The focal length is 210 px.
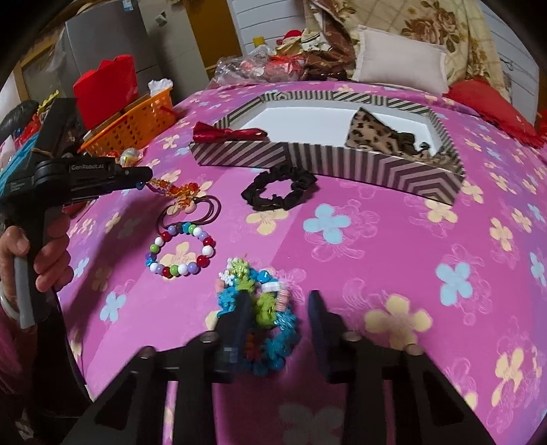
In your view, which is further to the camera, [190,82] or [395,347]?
[190,82]

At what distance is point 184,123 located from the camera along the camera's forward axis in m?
0.49

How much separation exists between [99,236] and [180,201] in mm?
168

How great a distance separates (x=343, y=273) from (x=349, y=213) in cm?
5.8

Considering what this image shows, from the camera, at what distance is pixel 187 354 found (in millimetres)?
64

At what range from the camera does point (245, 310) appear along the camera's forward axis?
0.10m

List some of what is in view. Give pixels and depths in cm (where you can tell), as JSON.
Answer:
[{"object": "striped box", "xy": [342, 161], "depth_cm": 18.1}, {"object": "leopard scrunchie", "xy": [379, 135], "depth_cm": 17.6}, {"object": "dark hair tie", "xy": [205, 211]}, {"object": "black scrunchie", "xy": [279, 188], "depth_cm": 20.7}, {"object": "multicoloured bead bracelet", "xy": [181, 250]}]

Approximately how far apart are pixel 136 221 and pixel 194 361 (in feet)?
0.80

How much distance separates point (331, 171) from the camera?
0.20m

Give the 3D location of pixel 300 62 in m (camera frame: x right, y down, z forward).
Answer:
(0.110, -0.793, 0.669)

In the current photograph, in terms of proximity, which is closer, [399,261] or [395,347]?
[395,347]

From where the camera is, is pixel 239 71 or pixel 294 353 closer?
pixel 294 353

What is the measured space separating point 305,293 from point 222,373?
3.35 inches

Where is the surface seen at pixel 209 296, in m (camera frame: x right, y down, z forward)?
(-0.049, 0.040, 0.149)

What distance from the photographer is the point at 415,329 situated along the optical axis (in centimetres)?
10.4

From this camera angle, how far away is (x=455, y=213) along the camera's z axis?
0.15 metres

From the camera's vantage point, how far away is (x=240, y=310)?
98 mm

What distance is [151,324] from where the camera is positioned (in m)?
0.14
